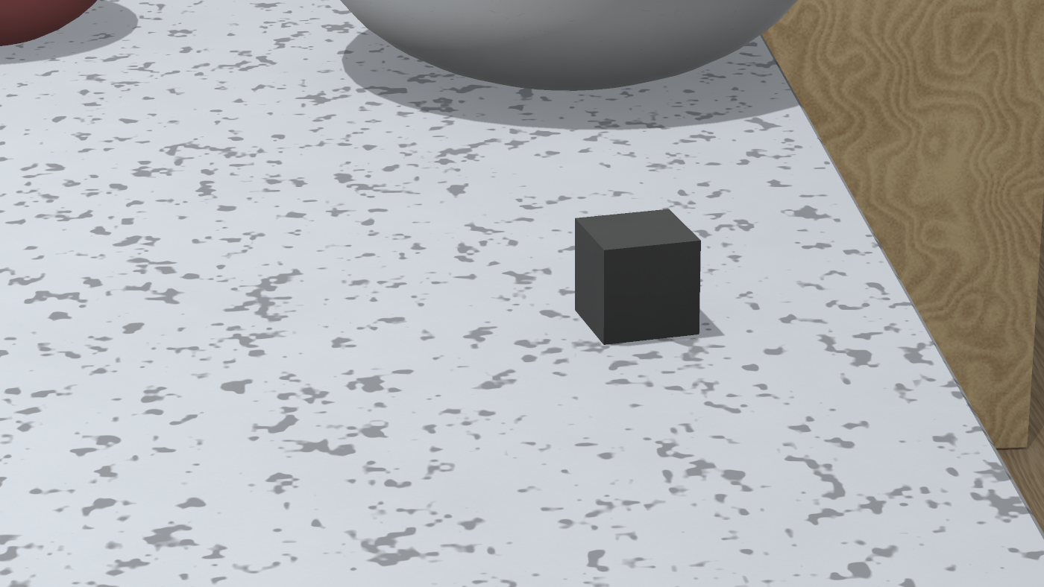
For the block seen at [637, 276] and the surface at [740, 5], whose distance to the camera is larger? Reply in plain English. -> It would be the surface at [740, 5].
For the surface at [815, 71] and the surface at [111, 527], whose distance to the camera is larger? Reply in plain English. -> It would be the surface at [815, 71].
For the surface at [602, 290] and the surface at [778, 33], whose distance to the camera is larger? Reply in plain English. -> It would be the surface at [778, 33].
